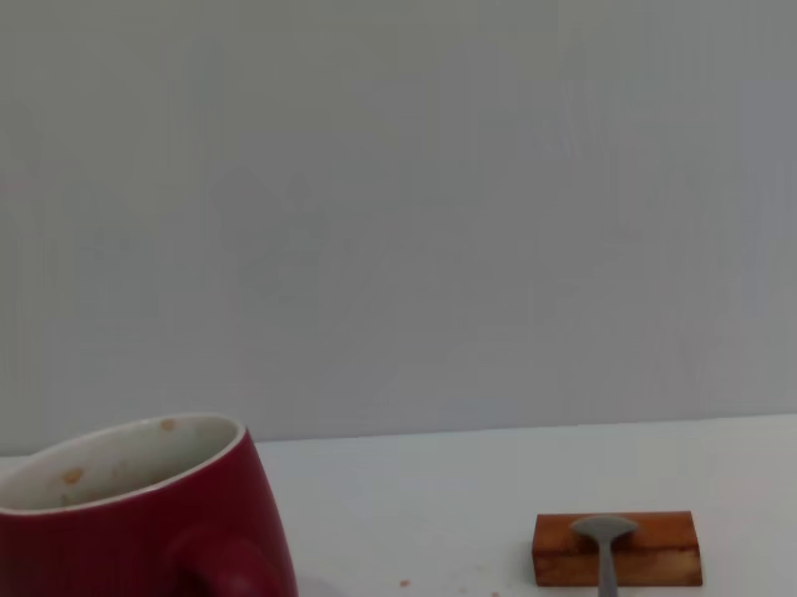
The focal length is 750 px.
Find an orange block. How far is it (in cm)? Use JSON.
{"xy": [617, 550], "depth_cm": 28.3}
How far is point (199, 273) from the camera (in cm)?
48.1
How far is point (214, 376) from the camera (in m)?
0.501
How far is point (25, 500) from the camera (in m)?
0.243
